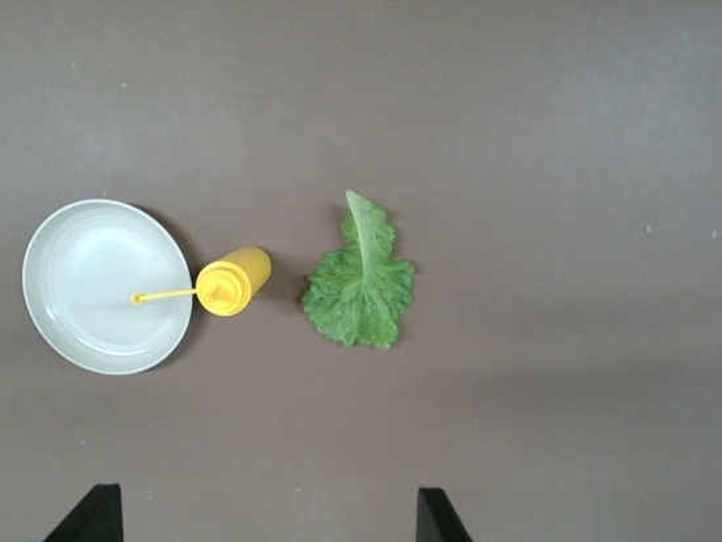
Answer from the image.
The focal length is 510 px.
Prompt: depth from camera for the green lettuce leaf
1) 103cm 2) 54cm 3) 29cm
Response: 2)

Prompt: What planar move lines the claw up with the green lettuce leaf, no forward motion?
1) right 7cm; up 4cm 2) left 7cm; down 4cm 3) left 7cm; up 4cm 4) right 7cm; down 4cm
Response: 1)

